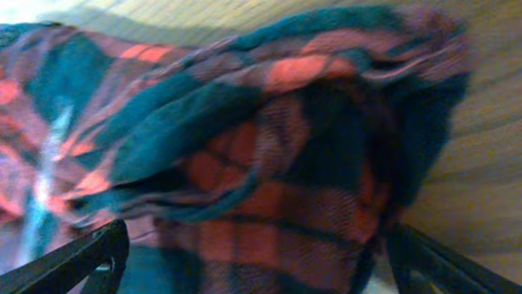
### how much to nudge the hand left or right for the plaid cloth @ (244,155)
0.4 centimeters left

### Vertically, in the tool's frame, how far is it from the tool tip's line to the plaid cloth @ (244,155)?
3.4 centimeters up

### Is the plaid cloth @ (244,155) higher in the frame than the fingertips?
yes

